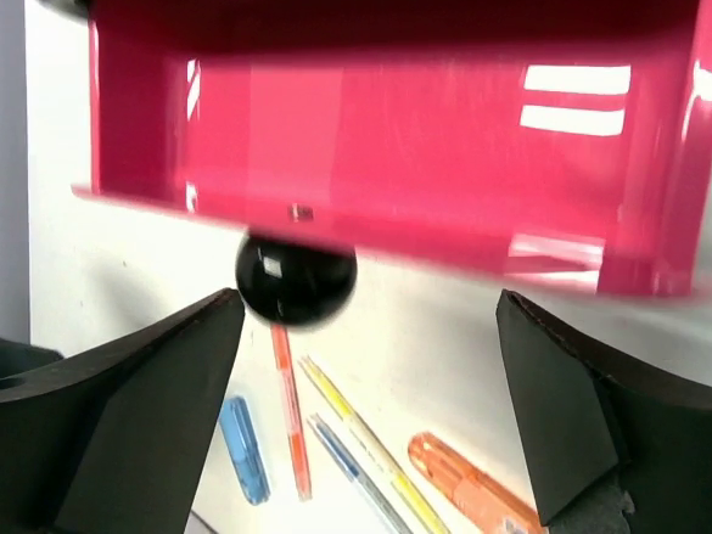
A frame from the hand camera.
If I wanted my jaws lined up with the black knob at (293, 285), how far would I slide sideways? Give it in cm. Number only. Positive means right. -1.6
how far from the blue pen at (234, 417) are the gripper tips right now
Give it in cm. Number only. 28.6
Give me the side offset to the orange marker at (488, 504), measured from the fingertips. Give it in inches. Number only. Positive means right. +2.4
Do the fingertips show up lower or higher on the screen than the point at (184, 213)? lower
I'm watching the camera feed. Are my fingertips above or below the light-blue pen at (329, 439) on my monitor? above
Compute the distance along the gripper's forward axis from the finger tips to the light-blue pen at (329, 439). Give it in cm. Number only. 2.5
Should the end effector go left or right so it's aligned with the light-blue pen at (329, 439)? left
